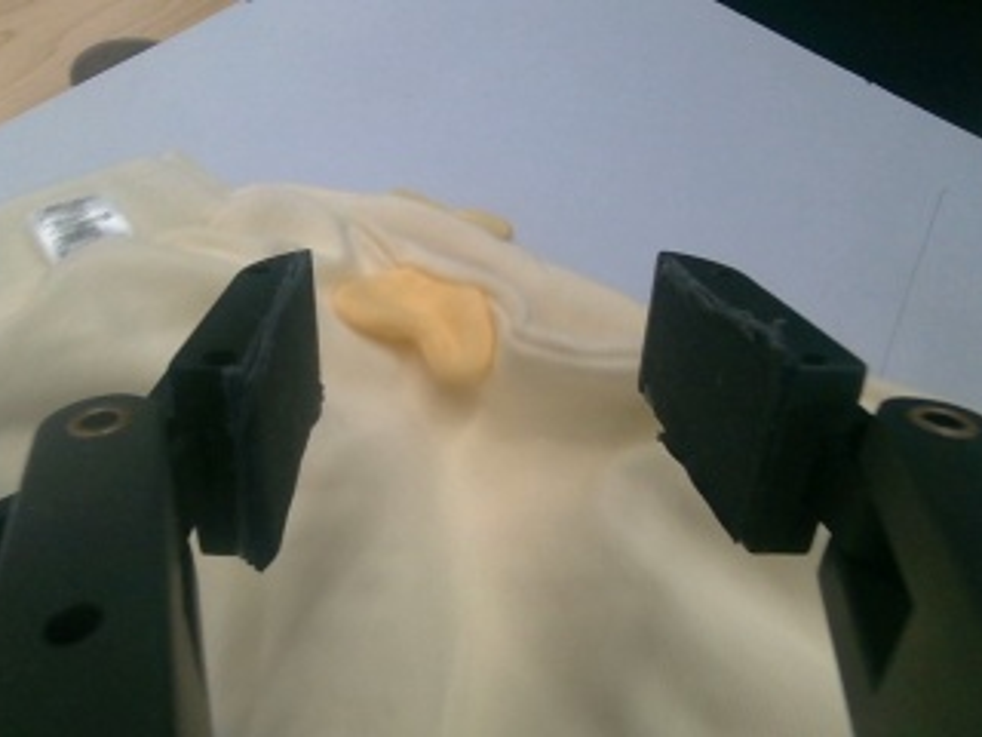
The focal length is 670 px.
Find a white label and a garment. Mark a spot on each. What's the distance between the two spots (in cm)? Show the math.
White label: at (78, 222), depth ~ 15.5 cm
Garment: at (507, 591), depth ~ 16.0 cm
Difference across the image ~ 13.3 cm
Depth difference = 16.0 - 15.5 = 0.5 cm
Distance = sqrt(difference across the image**2 + depth difference**2) = sqrt(13.3**2 + 0.5**2) = 13.3 cm
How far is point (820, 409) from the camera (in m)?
0.08
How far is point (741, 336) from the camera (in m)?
0.09
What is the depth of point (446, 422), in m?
0.17
